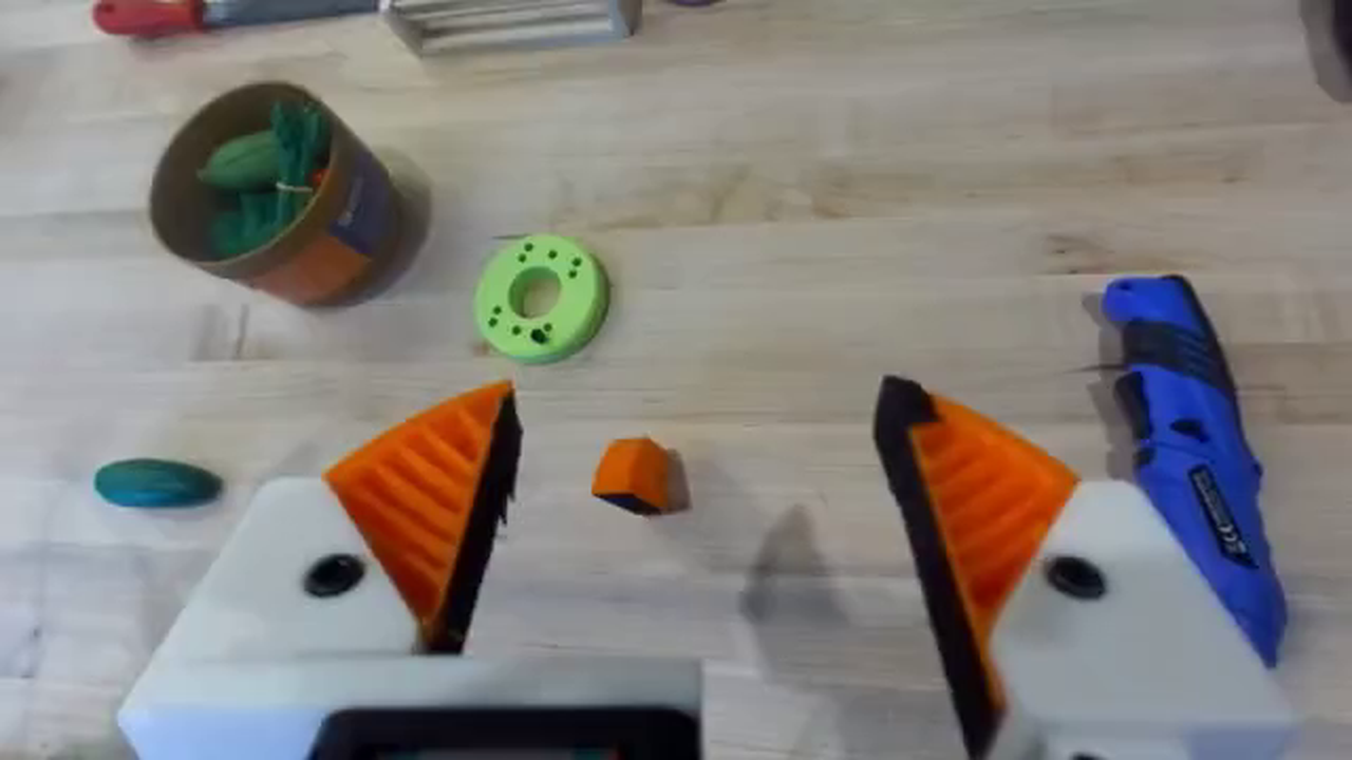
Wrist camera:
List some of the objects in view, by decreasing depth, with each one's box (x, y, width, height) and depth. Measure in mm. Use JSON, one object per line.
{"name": "green toy vegetable", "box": [199, 131, 84, 59], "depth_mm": 526}
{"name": "dark green oval object", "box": [95, 458, 127, 51], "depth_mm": 524}
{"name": "green toy vegetable", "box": [211, 192, 72, 68], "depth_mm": 523}
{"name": "green plastic ring", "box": [473, 234, 135, 129], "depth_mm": 523}
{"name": "orange block", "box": [592, 437, 82, 80], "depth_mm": 392}
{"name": "blue utility knife", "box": [1103, 277, 184, 390], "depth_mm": 377}

